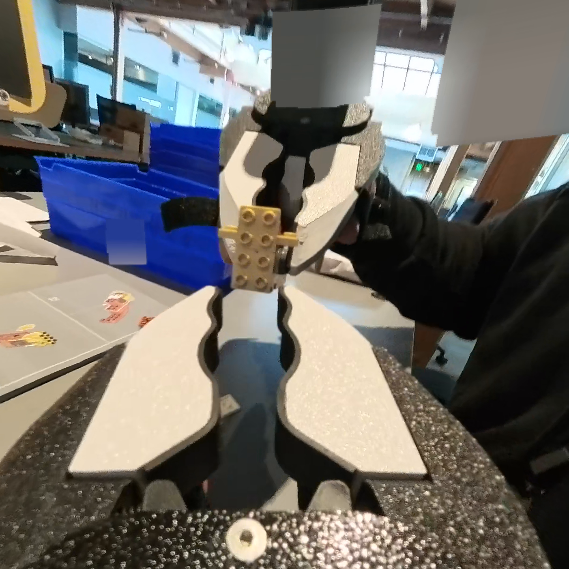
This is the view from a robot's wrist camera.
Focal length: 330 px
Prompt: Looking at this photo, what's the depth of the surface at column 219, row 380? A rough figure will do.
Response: 268 millimeters

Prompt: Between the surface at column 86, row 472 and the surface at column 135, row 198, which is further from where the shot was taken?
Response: the surface at column 135, row 198

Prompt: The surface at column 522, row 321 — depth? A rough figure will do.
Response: 280 millimeters

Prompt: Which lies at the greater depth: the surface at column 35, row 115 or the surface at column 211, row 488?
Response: the surface at column 35, row 115

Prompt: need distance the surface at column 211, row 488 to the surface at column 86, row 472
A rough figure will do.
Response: 148 millimeters

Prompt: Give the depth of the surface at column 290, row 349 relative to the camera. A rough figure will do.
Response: 97 millimeters

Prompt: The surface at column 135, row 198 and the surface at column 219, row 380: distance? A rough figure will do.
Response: 262 millimeters

